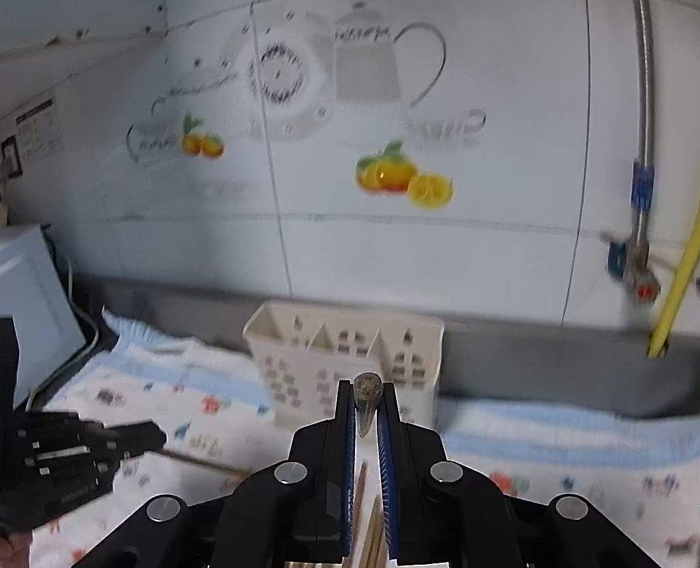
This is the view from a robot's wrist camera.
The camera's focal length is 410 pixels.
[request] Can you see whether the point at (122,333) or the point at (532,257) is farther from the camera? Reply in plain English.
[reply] Checking the point at (122,333) against the point at (532,257), the farther from the camera turns out to be the point at (122,333).
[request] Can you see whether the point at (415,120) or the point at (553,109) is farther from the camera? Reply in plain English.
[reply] Checking the point at (415,120) against the point at (553,109), the farther from the camera turns out to be the point at (415,120).
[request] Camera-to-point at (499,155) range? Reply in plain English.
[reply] The estimated depth of the point at (499,155) from the camera is 358 millimetres.
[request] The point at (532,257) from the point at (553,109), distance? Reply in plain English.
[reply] Between the point at (532,257) and the point at (553,109), the distance is 154 millimetres.
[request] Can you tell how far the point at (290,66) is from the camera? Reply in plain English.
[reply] The point at (290,66) lies at roughly 377 millimetres from the camera.
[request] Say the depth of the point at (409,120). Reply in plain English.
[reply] From the lens, the point at (409,120) is about 370 millimetres away.
